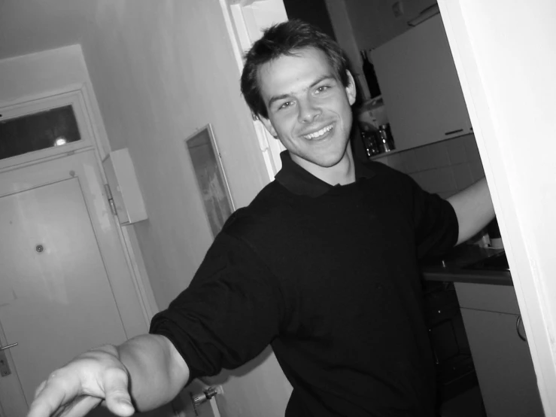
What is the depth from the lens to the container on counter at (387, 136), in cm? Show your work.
Edge pixels: (382, 124), (388, 152)
Real size parallel to the image plane: about 19.1 cm
Size in pixels = sqrt((388 - 382)^2 + (152 - 124)^2) = 29 px
Focal length: about 480 px
Distance = focal length * real size / size in pixels = 480 * 19.1 / 29 = 316.1 cm
